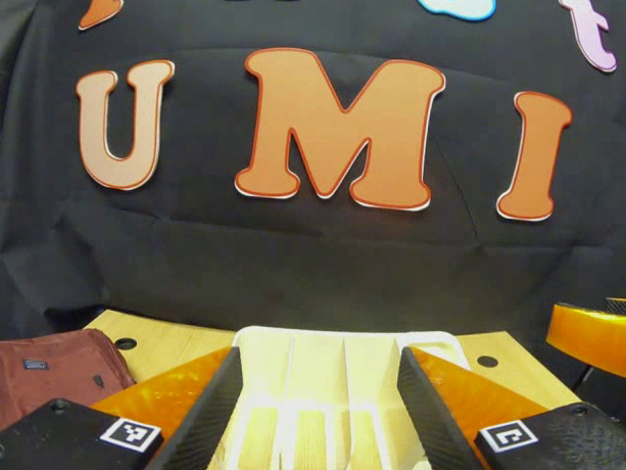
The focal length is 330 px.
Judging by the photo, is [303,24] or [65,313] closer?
[303,24]

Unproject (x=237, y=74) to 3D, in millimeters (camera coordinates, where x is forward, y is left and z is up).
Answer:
(474, 127, 303)

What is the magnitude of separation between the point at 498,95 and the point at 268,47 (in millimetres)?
430

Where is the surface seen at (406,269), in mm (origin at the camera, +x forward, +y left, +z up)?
(626, -186, -78)

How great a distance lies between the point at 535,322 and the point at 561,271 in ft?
0.53

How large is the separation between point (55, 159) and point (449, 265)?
0.89m

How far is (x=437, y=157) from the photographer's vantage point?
0.53m

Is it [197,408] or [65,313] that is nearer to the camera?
[197,408]

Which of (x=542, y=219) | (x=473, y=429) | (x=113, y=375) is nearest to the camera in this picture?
(x=473, y=429)

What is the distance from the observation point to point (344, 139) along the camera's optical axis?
20.04 inches

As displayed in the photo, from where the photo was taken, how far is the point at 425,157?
20.76 inches

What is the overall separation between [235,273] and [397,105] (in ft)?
1.52

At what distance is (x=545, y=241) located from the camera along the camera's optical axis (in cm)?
58.2

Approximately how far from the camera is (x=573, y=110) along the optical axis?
18.26 inches

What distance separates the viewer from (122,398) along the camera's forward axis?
3.58 inches

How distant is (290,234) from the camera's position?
59.2cm

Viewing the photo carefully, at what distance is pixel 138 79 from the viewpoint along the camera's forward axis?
18.25 inches

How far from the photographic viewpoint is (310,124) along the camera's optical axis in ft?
1.63

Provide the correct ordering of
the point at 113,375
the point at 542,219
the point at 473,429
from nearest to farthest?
the point at 473,429
the point at 113,375
the point at 542,219

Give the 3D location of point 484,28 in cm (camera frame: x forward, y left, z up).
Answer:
(43.2, -32.5, 43.5)

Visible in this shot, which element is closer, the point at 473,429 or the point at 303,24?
the point at 473,429

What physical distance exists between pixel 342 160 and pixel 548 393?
671 mm

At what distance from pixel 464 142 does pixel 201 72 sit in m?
0.48
